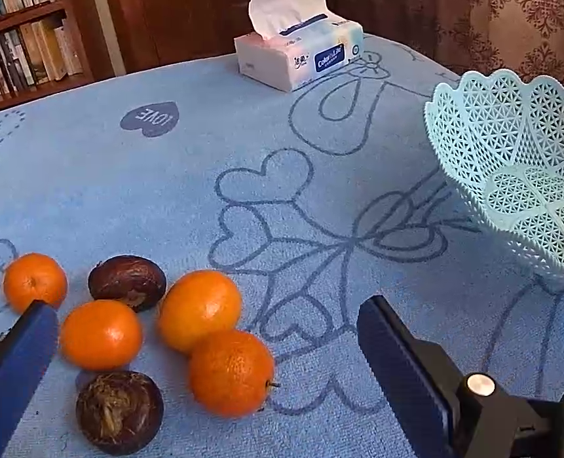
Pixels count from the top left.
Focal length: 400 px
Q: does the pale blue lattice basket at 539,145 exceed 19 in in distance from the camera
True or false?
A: false
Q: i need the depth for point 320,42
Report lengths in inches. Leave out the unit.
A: 15.7
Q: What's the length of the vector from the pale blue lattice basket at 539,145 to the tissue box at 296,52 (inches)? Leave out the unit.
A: 10.0
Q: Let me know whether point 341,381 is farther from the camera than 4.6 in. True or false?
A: true
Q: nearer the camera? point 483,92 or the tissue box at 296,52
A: point 483,92
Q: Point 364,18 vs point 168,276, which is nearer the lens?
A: point 168,276
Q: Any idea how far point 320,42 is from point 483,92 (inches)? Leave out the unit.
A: 7.5
